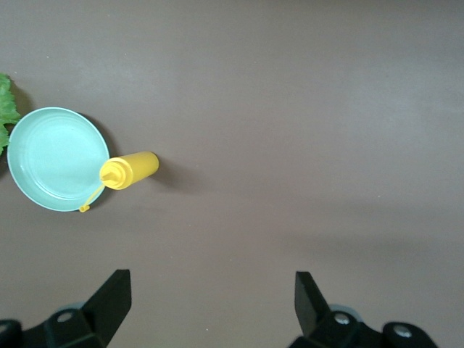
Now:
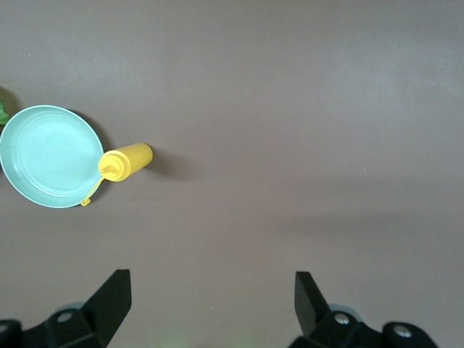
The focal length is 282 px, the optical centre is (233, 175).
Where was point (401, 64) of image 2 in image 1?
[423, 89]
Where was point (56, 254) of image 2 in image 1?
[53, 258]
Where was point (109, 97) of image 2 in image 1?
[120, 103]
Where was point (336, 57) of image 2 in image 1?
[355, 78]
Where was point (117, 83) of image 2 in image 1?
[129, 89]
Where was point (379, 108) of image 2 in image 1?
[398, 133]
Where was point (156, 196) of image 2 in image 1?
[159, 207]
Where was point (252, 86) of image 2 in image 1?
[266, 102]
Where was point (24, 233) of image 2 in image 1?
[23, 233]
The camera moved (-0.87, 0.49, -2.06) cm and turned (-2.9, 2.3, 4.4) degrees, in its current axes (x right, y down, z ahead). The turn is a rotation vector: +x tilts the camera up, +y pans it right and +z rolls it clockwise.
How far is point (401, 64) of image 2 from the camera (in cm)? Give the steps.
In image 1: (423, 89)
Lens distortion: small
With the camera's turn undone = (423, 89) rotated by (2.9, -2.3, -4.4) degrees = (403, 62)
Shift in x = 403 - 401 = 2 px, too small to triangulate
Depth by eye ≈ 52.5 cm
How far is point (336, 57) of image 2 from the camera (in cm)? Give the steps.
In image 1: (355, 78)
Lens distortion: small
With the camera's turn undone = (355, 78) rotated by (2.9, -2.3, -4.4) degrees = (336, 55)
Shift in y = 55 - 57 = -2 px, too small to triangulate
Depth by eye ≈ 52.2 cm
